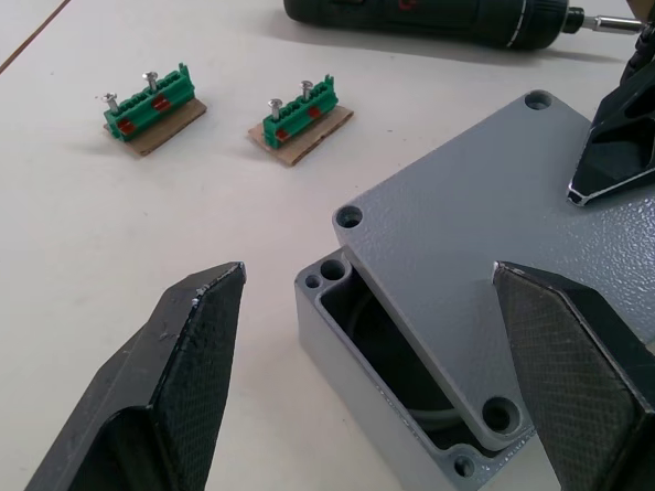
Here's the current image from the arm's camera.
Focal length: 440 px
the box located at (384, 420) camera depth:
117 millimetres
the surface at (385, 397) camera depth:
105 millimetres
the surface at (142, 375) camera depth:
61 millimetres
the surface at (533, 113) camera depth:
139 millimetres
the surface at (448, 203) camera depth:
122 millimetres
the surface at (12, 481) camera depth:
131 millimetres
